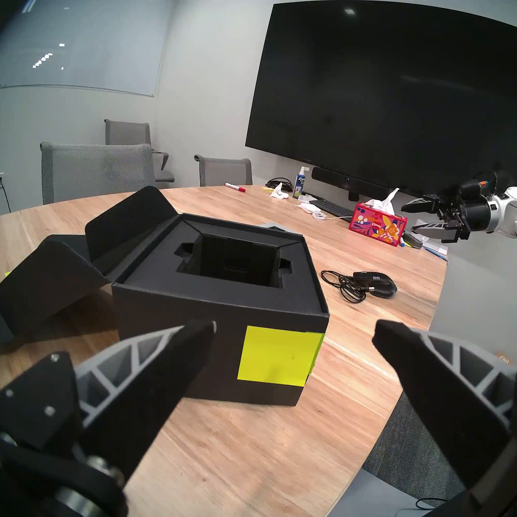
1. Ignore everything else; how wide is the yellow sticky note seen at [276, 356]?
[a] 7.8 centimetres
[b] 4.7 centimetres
a
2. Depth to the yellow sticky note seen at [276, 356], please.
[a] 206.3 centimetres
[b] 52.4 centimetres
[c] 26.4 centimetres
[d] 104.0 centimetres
c
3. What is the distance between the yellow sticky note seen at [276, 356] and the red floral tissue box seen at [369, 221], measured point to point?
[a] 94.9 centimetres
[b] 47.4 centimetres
a
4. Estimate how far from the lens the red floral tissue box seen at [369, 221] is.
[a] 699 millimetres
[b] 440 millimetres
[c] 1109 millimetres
c
